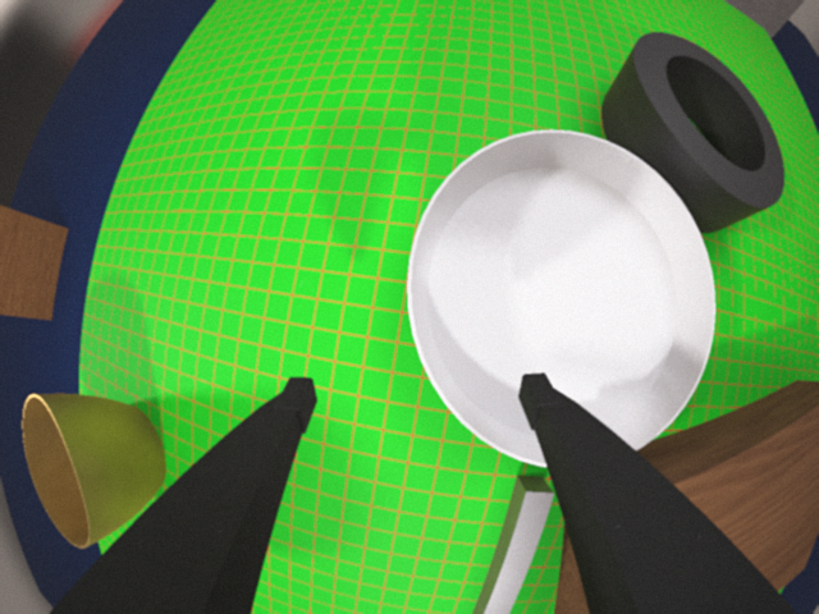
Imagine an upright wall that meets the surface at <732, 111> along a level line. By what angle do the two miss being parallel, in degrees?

About 0 degrees

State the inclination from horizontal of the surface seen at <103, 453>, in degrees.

About 86 degrees

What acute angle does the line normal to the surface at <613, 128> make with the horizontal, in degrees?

About 0 degrees

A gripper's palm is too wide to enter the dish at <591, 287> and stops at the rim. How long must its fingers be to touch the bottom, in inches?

About 1 inch

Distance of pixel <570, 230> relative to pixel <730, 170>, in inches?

About 4 inches

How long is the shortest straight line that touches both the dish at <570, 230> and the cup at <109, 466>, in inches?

About 7 inches

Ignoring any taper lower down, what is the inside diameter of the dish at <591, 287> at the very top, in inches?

About 5 inches

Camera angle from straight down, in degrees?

About 8 degrees

